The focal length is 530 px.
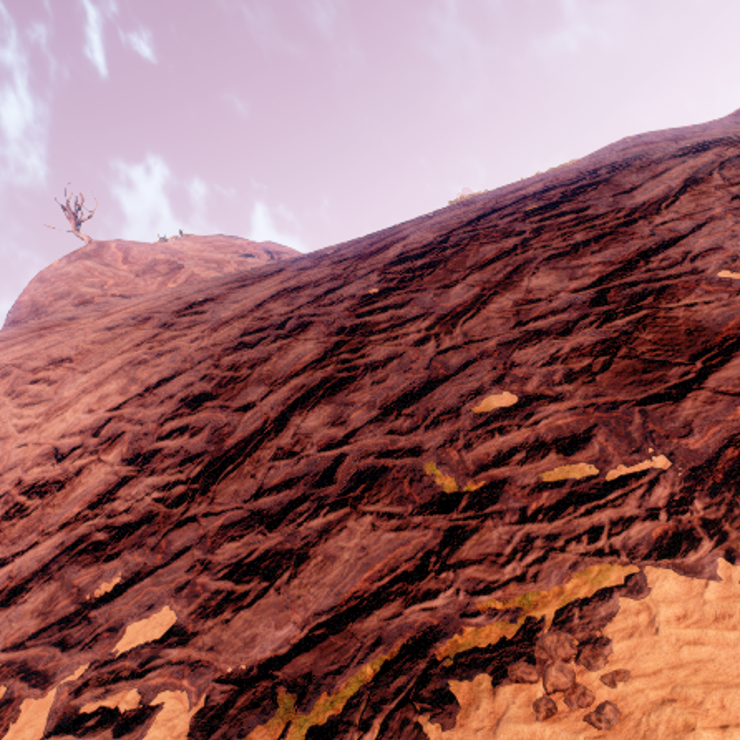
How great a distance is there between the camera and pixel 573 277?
576 centimetres

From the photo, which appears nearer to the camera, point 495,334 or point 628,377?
point 628,377

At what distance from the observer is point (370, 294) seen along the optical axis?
7.94 m

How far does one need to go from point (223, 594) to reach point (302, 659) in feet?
3.74

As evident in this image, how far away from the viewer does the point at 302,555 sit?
396 centimetres

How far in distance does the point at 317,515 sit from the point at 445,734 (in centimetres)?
226

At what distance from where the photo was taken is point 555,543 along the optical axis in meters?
2.93

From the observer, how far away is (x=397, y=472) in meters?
4.26

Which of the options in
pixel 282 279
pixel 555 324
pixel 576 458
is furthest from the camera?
pixel 282 279

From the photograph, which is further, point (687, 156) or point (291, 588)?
point (687, 156)

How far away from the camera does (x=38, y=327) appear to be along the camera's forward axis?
1415cm

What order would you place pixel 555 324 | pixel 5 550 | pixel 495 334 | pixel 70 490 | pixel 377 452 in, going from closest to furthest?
pixel 377 452, pixel 555 324, pixel 495 334, pixel 5 550, pixel 70 490

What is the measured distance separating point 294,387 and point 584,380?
355 cm

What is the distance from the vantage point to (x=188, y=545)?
4870mm

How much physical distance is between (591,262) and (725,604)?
177 inches

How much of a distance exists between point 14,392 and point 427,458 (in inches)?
377

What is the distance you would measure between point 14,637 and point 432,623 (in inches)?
158

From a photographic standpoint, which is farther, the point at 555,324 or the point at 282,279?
the point at 282,279

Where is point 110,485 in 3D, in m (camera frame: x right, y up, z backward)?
(-3.11, -1.33, -6.65)

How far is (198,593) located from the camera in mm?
4156

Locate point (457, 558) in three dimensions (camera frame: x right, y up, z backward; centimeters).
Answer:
(50, -106, -320)

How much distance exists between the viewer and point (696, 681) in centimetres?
184

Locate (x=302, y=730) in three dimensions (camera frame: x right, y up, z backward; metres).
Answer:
(-0.29, -1.57, -2.56)
